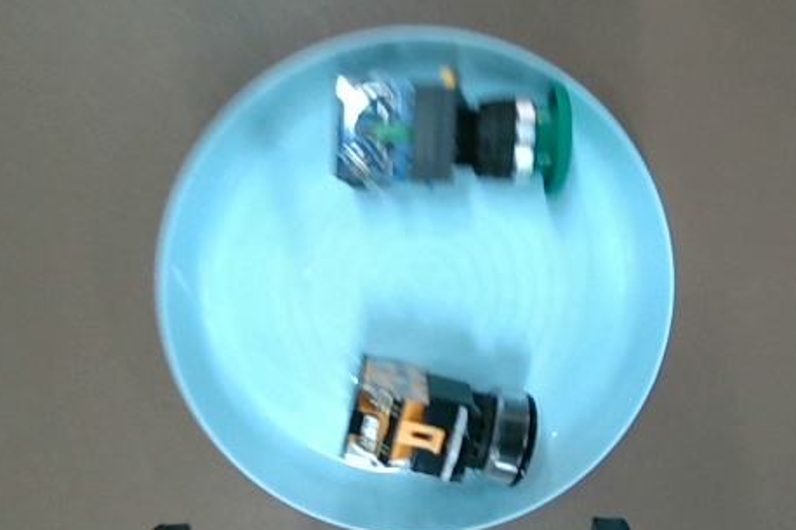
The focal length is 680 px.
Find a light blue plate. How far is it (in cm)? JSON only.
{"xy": [492, 282], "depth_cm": 25.9}
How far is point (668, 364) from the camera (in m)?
0.269
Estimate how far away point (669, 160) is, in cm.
25.5
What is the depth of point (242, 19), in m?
0.240
